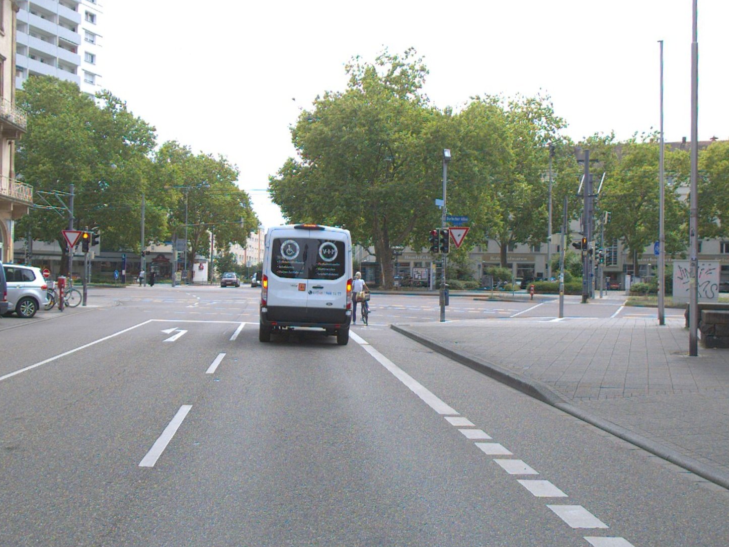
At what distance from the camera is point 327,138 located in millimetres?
69691

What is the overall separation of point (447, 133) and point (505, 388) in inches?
2324

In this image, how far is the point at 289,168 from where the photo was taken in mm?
75138

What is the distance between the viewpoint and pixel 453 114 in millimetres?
69562

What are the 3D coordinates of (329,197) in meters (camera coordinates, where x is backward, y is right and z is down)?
(-70.31, -3.00, -6.29)

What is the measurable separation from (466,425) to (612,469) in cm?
206

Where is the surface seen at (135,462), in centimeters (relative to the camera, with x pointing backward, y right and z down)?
(-639, -181, 143)

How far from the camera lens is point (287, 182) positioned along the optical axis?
2843 inches

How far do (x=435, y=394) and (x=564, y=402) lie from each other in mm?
1652

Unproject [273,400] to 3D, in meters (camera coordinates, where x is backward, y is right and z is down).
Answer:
(-9.82, -1.10, 1.46)

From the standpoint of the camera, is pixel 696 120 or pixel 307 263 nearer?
pixel 696 120

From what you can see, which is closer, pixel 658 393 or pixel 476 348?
pixel 658 393

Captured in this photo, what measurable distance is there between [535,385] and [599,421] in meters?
2.23

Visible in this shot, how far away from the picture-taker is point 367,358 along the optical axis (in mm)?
15486

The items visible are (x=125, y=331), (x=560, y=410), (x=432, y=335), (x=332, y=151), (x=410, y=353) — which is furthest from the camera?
(x=332, y=151)

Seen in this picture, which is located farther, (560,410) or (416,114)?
(416,114)

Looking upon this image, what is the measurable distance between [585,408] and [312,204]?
67705mm

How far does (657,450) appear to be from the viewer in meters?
7.56

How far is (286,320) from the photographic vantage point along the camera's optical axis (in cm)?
1734

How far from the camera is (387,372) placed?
43.2ft

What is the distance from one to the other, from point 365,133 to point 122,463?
214ft

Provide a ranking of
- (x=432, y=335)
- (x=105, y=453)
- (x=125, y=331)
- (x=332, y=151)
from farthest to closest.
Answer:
1. (x=332, y=151)
2. (x=125, y=331)
3. (x=432, y=335)
4. (x=105, y=453)

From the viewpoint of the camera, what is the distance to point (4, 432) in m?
7.73
